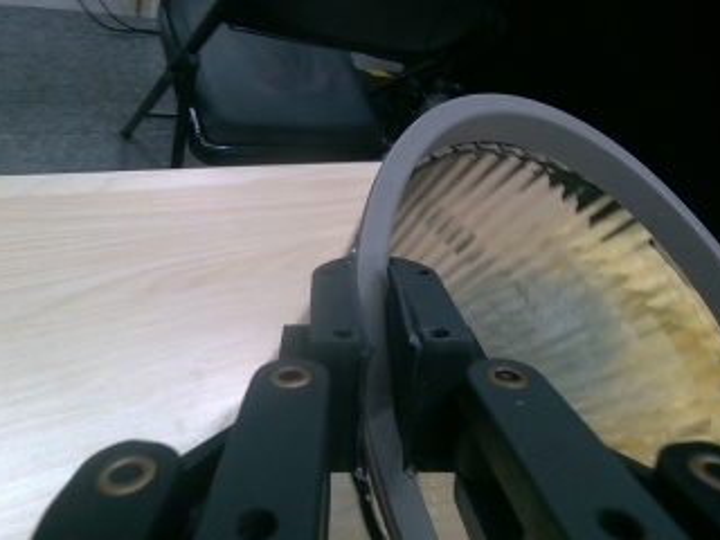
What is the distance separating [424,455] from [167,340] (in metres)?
0.306

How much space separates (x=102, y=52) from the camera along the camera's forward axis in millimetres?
1237

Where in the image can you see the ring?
(523, 120)

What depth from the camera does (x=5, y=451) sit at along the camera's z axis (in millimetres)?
272

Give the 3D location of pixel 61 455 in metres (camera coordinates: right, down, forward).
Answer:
(-0.182, 0.114, 0.284)

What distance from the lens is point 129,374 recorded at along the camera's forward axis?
324 mm

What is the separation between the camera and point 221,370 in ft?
1.169

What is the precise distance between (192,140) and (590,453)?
2.716ft

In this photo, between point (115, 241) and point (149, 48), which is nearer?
point (115, 241)

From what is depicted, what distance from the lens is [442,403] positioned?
3.13 inches

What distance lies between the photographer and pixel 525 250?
0.215m

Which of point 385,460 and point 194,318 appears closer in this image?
point 385,460

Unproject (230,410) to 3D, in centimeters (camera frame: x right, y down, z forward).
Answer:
(-9.4, 10.2, 34.6)

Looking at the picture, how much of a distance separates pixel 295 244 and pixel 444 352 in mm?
376

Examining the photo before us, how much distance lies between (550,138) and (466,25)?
2.343 feet

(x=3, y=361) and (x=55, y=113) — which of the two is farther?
(x=55, y=113)

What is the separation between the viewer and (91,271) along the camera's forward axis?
0.344m

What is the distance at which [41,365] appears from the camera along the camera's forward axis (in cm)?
30.0
